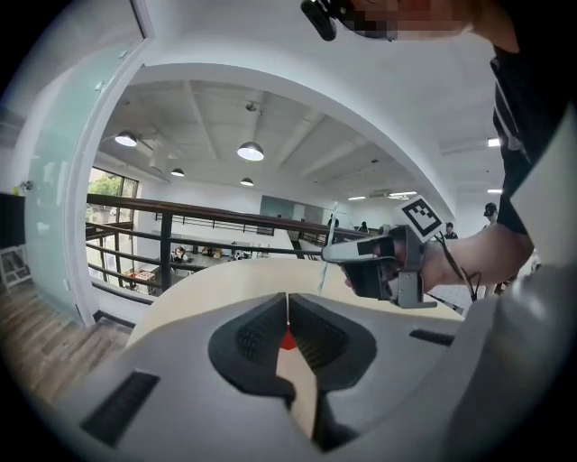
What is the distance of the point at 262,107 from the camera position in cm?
222.2

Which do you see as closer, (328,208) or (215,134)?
(215,134)

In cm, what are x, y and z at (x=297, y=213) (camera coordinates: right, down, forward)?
(49.0, -75.8, 682.4)

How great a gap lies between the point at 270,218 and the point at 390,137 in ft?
5.492

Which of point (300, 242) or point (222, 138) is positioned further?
point (300, 242)

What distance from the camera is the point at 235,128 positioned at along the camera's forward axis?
3.173 m

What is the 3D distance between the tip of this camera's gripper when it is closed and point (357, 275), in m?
0.147

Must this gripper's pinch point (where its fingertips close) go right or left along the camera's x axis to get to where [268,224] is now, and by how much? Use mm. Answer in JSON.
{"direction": "left", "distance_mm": 144}

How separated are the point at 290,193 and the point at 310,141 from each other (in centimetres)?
296.9

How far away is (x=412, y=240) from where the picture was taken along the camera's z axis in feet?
0.491

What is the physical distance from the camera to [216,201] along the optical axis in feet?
17.528

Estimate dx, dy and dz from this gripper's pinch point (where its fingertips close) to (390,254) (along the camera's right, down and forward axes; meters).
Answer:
(0.145, -0.014, 0.063)

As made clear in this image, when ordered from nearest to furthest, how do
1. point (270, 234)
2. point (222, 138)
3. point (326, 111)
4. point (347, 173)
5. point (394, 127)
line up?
point (326, 111)
point (394, 127)
point (222, 138)
point (347, 173)
point (270, 234)

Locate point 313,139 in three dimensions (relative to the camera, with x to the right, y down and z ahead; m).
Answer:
(0.728, -2.593, 3.513)

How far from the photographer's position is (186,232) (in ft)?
16.399

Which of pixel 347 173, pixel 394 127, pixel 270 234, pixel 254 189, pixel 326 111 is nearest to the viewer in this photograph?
pixel 326 111

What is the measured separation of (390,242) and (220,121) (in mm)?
4312

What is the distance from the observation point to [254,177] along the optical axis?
5704 mm

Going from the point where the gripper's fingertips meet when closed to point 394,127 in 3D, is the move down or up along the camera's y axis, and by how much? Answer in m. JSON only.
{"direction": "up", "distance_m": 1.330}

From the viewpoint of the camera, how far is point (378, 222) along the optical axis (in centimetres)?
619.5

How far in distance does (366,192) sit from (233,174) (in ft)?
20.691

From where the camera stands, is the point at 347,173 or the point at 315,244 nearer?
the point at 347,173

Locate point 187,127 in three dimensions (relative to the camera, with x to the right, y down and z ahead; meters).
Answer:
(-2.769, -2.784, 2.720)

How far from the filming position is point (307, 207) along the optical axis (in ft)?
22.849

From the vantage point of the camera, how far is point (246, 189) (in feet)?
18.784

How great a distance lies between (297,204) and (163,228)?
20.718 ft

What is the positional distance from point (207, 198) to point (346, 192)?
685.6 centimetres
